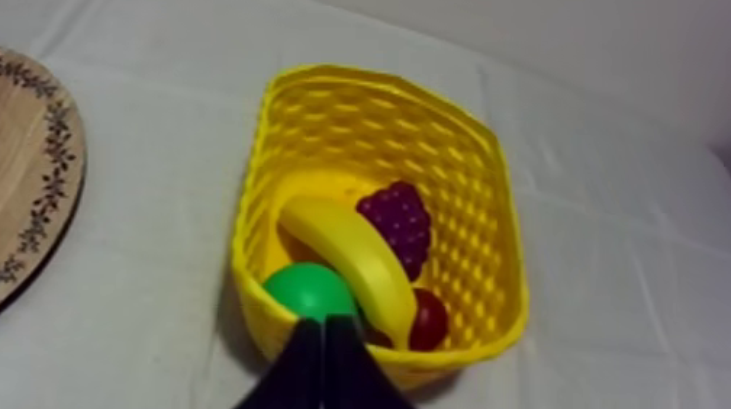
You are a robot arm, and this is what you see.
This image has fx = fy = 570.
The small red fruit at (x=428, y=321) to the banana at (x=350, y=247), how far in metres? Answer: 0.074
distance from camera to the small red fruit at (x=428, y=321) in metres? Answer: 0.366
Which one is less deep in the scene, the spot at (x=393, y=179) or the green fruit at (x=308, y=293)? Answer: green fruit at (x=308, y=293)
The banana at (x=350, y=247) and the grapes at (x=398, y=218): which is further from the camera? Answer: grapes
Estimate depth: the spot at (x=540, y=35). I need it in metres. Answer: 0.650
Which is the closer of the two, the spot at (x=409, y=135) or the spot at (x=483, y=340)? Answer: spot at (x=483, y=340)
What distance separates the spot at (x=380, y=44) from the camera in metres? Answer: 0.607
